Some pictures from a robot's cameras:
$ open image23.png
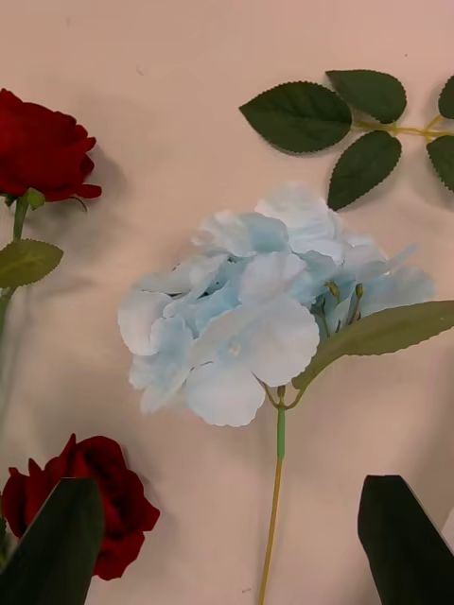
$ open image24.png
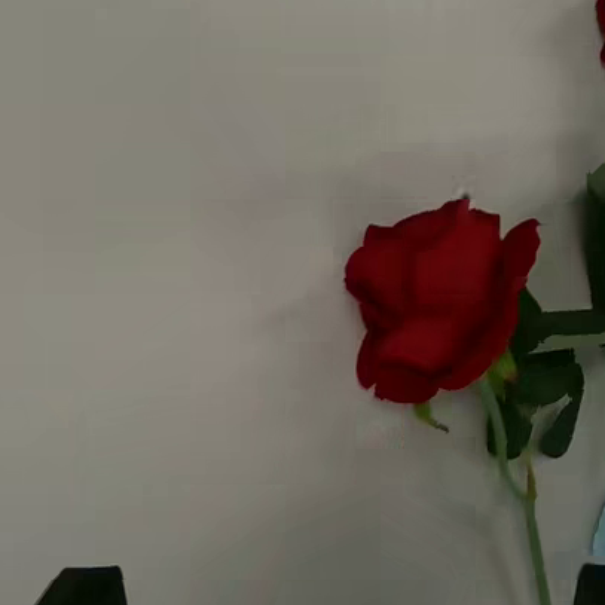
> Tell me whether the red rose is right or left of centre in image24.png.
right
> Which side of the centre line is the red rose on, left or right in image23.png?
left
